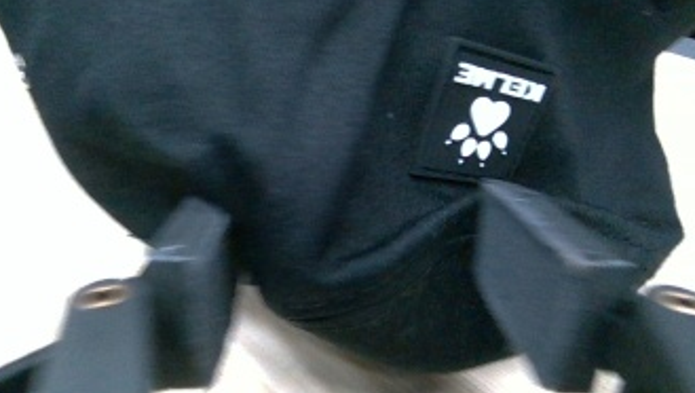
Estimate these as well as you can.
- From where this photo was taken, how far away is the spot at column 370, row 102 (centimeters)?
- 8.4cm
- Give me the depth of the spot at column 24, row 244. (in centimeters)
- 17.4cm
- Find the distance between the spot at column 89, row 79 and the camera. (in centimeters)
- 9.1cm
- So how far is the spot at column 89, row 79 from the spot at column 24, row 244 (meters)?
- 0.121m
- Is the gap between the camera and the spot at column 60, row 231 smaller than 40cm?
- yes
